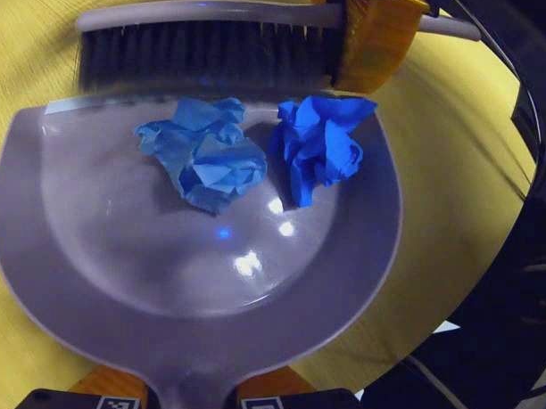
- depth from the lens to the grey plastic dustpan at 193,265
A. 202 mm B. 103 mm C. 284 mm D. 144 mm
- D. 144 mm
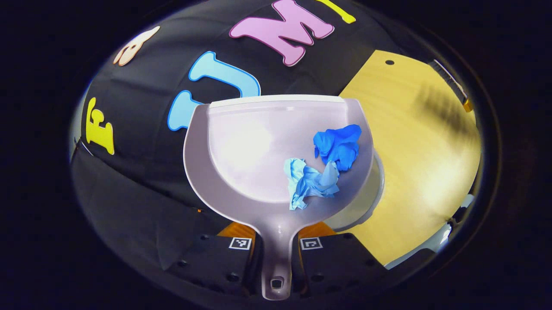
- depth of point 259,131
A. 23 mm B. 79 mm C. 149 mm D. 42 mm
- C. 149 mm
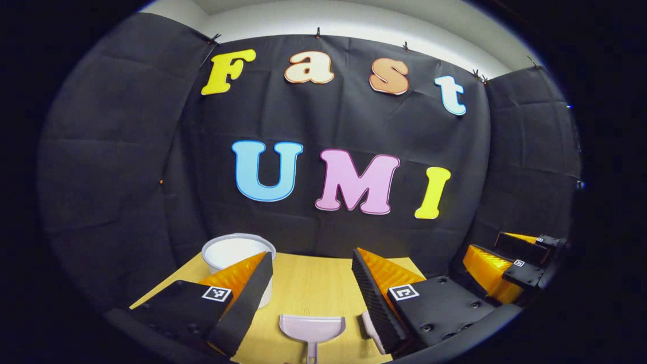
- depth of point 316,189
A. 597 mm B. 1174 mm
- A. 597 mm
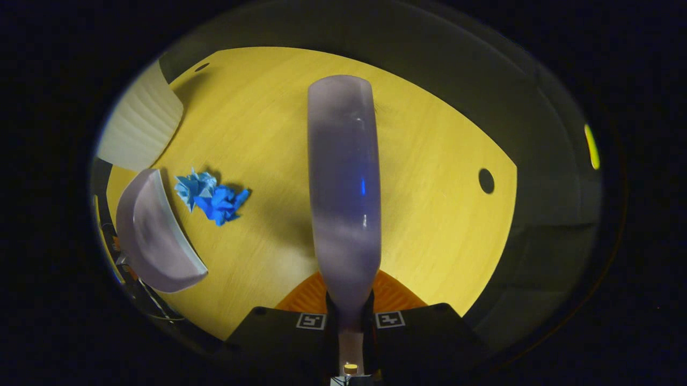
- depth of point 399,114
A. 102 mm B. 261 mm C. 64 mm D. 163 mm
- B. 261 mm
